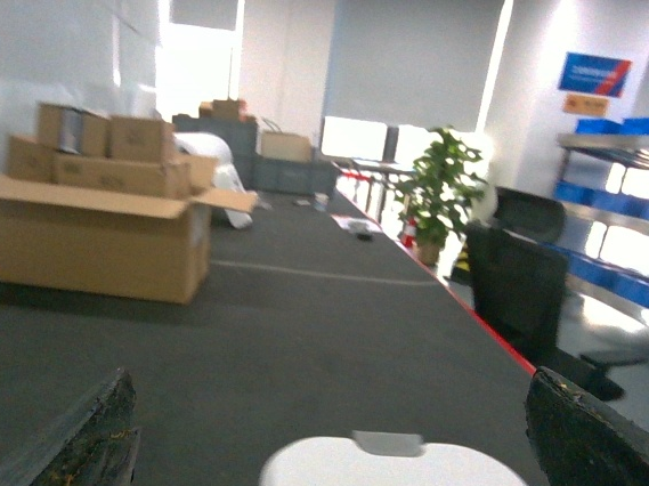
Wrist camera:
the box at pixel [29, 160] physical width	4 inches
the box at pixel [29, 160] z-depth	41 inches
